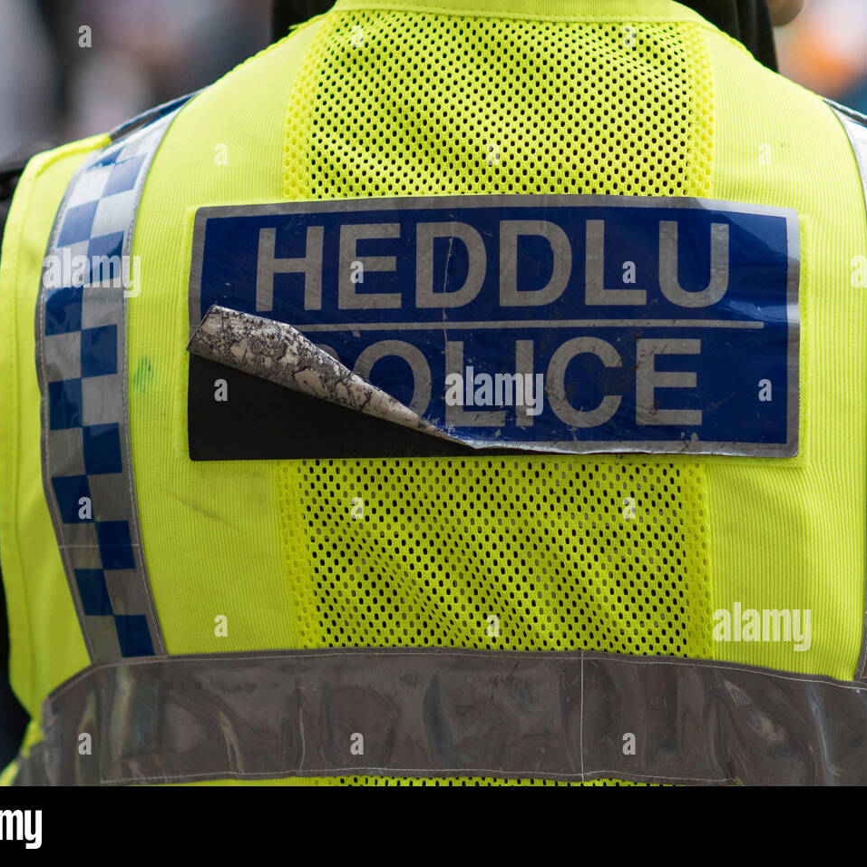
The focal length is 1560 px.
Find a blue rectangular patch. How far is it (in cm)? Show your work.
Position in the image: (534, 314)
Edges: (195, 262), (793, 352)
Apparent span = sqrt((793 - 195)^2 + (352 - 262)^2) = 605 px
Physical span: about 27.8 cm
Depth = focal length * physical span / apparent span = 1560 * 27.8 / 605 = 71.7 cm
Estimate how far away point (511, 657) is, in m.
0.722
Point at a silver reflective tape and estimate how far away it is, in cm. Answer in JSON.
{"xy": [492, 721], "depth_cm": 72.8}
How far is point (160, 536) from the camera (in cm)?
73.7
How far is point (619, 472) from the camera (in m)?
0.711
